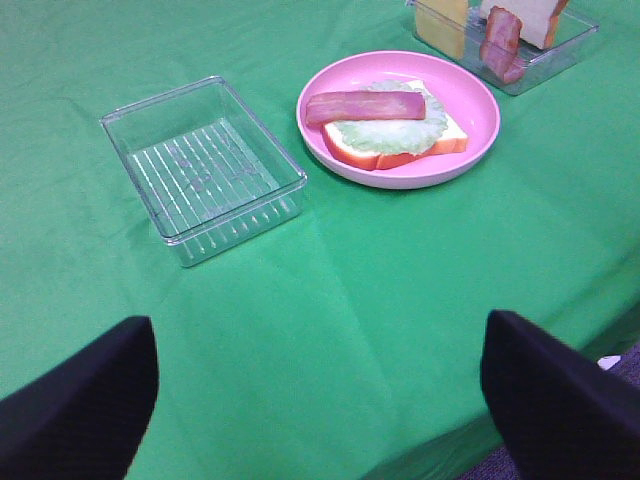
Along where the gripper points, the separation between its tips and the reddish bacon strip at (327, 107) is 43.5cm.
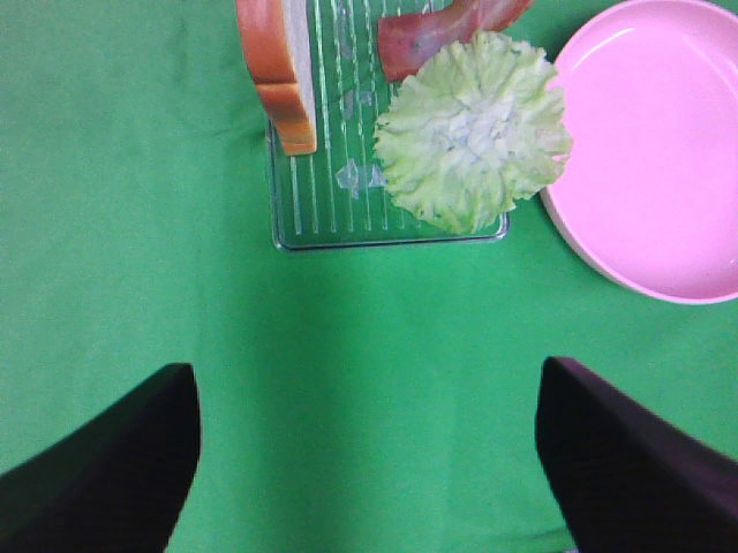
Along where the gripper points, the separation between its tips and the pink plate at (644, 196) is 27.9cm.
